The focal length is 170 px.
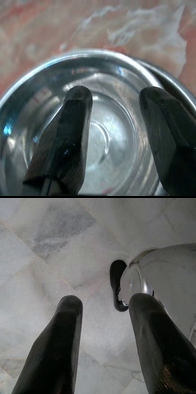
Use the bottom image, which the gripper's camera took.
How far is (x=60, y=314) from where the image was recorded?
3.02 inches

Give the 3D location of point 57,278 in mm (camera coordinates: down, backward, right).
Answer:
(-66, -613, -151)

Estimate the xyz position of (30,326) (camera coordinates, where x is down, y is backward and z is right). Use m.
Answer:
(0.118, -0.638, -0.262)

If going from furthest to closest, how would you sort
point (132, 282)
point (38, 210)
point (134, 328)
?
point (38, 210) > point (132, 282) > point (134, 328)

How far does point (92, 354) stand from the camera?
0.65 meters

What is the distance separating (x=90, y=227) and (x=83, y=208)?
0.224 ft

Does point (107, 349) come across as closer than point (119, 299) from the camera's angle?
No

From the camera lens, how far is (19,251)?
598 millimetres

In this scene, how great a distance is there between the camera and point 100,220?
58.6 cm

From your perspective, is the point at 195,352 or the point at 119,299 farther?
the point at 119,299

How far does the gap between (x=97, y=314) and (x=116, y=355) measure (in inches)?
7.18

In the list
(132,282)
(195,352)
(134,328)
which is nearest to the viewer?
(195,352)

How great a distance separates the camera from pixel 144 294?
10.2cm

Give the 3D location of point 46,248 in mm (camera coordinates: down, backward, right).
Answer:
(-171, -598, -186)

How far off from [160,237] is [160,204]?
113 millimetres

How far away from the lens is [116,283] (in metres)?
0.58

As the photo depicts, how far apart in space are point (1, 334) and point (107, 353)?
1.382ft

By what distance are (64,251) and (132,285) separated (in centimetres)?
38.2

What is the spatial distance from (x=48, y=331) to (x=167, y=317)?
0.05 meters

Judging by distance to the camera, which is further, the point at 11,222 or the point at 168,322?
the point at 11,222

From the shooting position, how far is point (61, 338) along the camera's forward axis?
2.45 inches

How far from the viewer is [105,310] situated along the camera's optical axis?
0.63 meters

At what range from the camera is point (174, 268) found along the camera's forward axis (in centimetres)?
15.1
